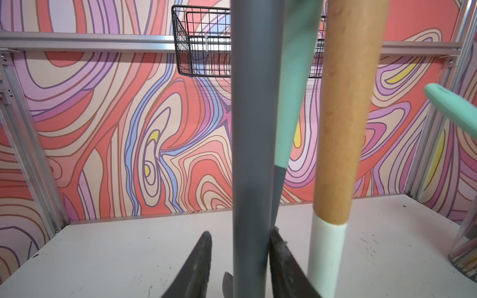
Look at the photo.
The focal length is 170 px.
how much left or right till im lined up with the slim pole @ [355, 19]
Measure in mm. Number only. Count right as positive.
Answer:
37
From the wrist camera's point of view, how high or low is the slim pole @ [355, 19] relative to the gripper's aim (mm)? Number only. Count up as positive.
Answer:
98
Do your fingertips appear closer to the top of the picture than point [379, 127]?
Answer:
no
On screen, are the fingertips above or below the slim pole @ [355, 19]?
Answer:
below
